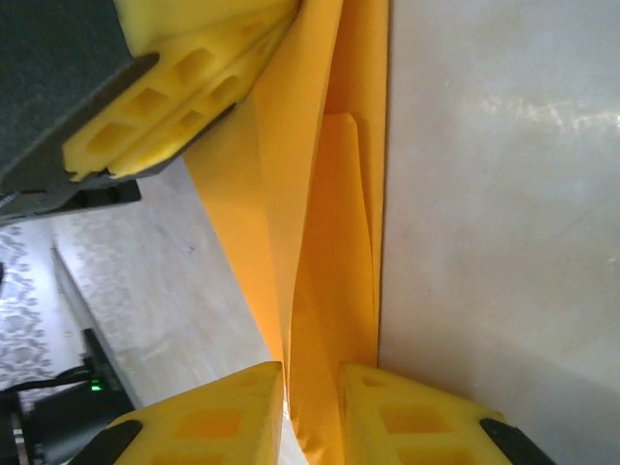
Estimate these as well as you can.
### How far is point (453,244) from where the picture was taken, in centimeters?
6.9 centimeters

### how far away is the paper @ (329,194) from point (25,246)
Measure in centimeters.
62.7 centimeters

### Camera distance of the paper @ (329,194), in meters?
0.085 meters

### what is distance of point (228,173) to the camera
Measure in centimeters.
11.9 centimeters

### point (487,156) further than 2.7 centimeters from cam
Yep

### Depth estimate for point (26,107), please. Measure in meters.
0.059 meters

